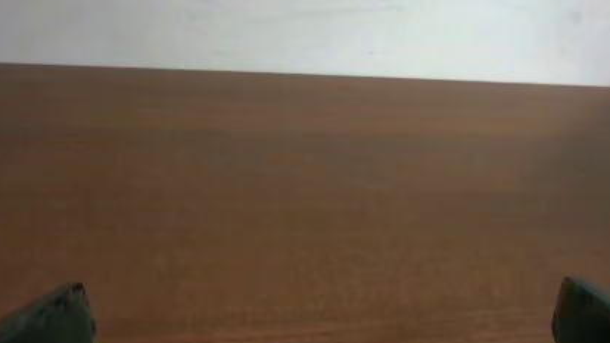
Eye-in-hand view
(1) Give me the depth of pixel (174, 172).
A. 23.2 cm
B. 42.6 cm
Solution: B
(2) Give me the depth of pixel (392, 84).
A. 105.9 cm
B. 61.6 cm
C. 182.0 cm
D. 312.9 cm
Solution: B
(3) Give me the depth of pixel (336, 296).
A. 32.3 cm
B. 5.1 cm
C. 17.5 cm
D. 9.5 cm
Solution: A
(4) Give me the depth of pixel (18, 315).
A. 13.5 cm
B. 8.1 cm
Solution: B
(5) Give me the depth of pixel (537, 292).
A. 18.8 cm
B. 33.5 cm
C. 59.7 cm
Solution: B
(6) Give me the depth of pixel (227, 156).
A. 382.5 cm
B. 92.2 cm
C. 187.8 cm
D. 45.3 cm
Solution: D
